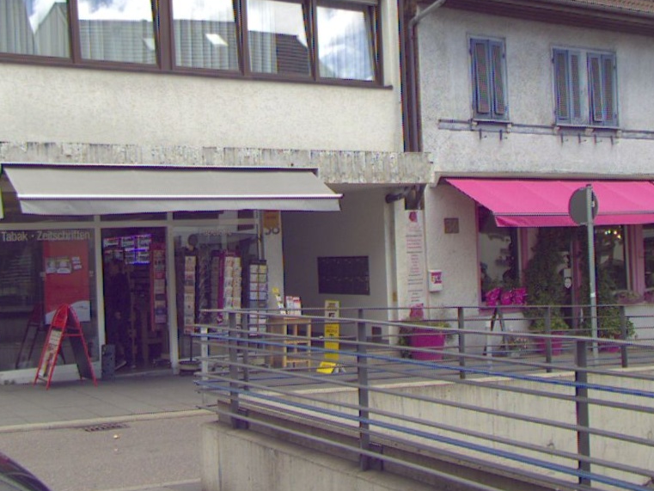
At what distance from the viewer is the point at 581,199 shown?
14.4m

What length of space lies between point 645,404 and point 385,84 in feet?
29.2

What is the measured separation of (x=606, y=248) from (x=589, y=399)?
13.3 m

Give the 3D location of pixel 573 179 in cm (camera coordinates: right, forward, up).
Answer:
(490, 1783, 128)

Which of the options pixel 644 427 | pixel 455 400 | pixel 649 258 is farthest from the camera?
pixel 649 258

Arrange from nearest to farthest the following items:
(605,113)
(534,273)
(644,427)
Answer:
(644,427)
(534,273)
(605,113)

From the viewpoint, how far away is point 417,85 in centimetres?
1603

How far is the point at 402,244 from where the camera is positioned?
15.8 metres

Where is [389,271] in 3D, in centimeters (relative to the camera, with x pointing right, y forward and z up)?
(110, 1561, -45)

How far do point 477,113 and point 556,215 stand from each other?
2.42 metres

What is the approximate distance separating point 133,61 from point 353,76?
13.8 ft

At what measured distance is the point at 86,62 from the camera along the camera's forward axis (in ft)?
39.9

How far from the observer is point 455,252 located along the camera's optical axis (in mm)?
16514

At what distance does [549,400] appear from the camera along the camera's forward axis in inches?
276

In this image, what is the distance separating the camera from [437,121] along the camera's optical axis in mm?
16303

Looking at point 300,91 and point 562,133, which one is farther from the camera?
point 562,133

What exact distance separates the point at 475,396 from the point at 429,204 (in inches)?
387

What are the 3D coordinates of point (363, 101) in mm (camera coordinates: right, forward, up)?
(617, 15196, 2452)

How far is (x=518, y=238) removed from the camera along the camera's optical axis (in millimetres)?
17571

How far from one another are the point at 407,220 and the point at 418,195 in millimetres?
504

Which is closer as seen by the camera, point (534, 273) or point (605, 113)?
point (534, 273)

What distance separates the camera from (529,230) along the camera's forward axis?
58.1 feet

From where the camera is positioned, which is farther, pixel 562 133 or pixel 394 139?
pixel 562 133
